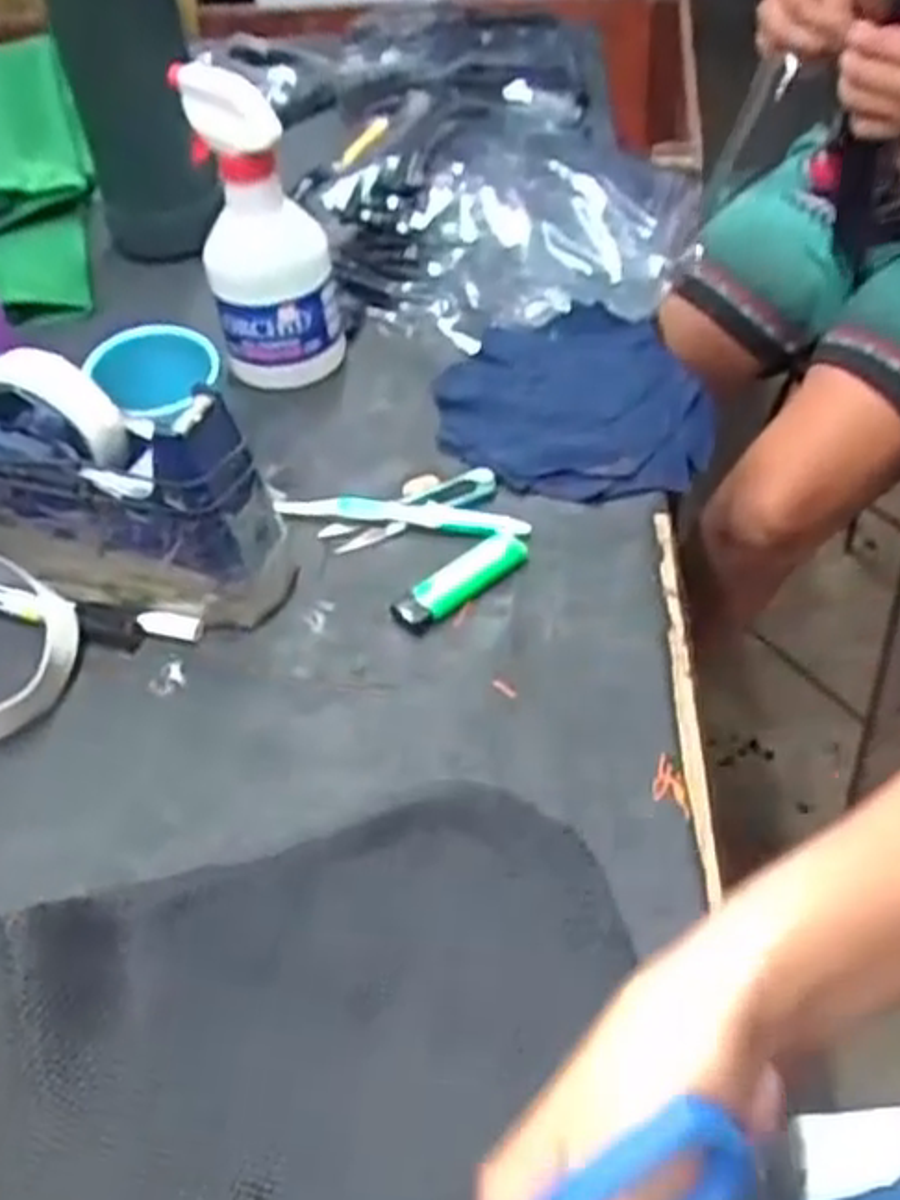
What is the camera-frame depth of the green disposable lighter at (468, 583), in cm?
62.5
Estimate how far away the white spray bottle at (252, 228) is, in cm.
73.7
